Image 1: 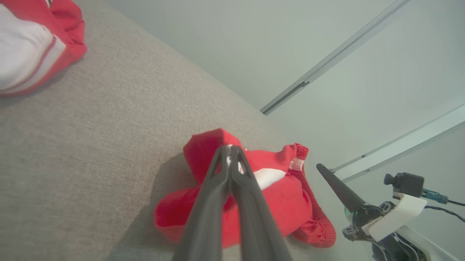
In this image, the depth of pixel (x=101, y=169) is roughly 13.3 centimetres.
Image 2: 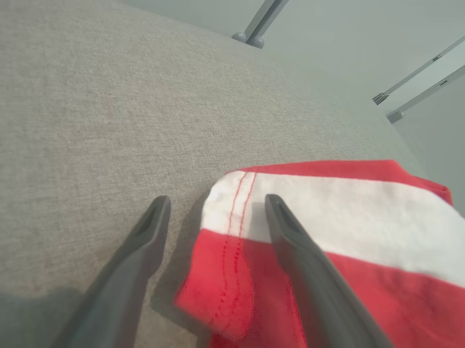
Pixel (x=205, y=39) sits 23.8 centimetres from the camera.
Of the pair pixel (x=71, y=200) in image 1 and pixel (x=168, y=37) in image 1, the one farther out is pixel (x=168, y=37) in image 1.
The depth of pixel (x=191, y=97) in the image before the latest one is 27.5 centimetres.
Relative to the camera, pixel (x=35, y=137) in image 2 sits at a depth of 10.1 centimetres.
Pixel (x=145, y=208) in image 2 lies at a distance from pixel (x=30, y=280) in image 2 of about 5.1 centimetres.
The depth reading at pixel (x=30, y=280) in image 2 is 7.9 centimetres.
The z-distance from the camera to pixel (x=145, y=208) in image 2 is 11.6 centimetres.
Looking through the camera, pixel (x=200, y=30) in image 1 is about 58.3 centimetres away.
